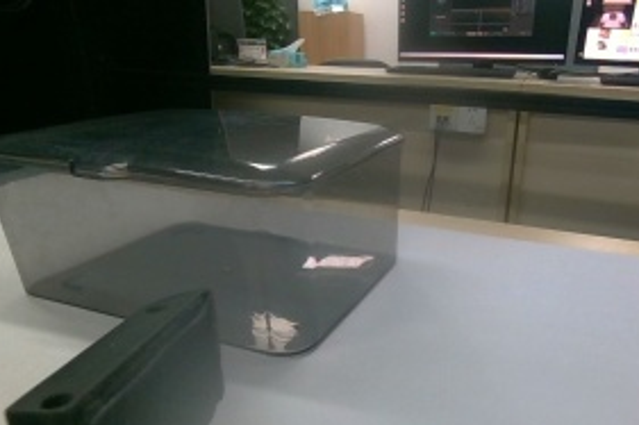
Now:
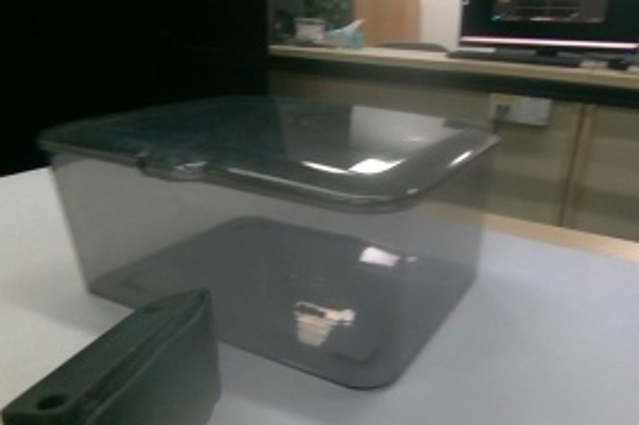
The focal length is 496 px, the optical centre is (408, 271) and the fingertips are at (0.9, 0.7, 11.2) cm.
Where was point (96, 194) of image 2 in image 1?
[31, 199]
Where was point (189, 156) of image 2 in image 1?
[116, 157]
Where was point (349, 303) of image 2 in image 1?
[275, 287]
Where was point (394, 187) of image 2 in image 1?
[301, 174]
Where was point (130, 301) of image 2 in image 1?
[71, 300]
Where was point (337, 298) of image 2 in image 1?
[266, 284]
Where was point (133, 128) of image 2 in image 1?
[64, 138]
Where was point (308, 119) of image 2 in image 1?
[233, 125]
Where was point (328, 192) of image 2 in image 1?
[240, 181]
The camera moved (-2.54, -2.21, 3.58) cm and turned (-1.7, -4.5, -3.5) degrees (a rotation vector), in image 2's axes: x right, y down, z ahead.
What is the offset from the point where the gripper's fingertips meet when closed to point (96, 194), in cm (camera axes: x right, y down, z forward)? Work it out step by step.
Same point in image 1: (31, 199)
Lens distortion: small
Without the rotation = (31, 199) rotated by (1.7, 4.5, 3.5) degrees = (93, 167)
Shift in y = 167 − 194 = -27 px
Pixels from centre = 167 − 271 = -104 px
Depth = (focal length × move down − pixels from centre × move ahead) / shift = (496 × (-2.21) − (-104) × 3.58) / (-27) = (-1096.16 − (-372.32)) / (-27) = -723.84 / (-27) = 26.8 cm
Right of the camera ≈ -17.0 cm
Down from the camera ≈ -4.3 cm
From the fingertips = (right, down, depth) − fingertips = (-17.0, -4.3, 26.8) − (0.9, 0.7, 11.2) = (-17.9, -5.0, 15.6) cm
If I closed now, would that point be between the fingertips? no
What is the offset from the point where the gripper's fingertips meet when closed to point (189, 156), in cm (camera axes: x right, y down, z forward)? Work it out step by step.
Same point in image 1: (116, 157)
Lens distortion: small, but the shift is too small to rely on once the turn is undone
Estimated depth ≈ 23.2 cm
Right of the camera = (x − centre x) × depth / focal length = (189 − 408) × 23.2 / 496 = -10.2 cm
Down from the camera = (y − centre y) × depth / focal length = (156 − 271) × 23.2 / 496 = -5.4 cm
From the fingertips = (right, down, depth) − fingertips = (-10.2, -5.4, 23.2) − (0.9, 0.7, 11.2) = (-11.1, -6.1, 12.0) cm
If I closed now, would that point be between the fingertips? no
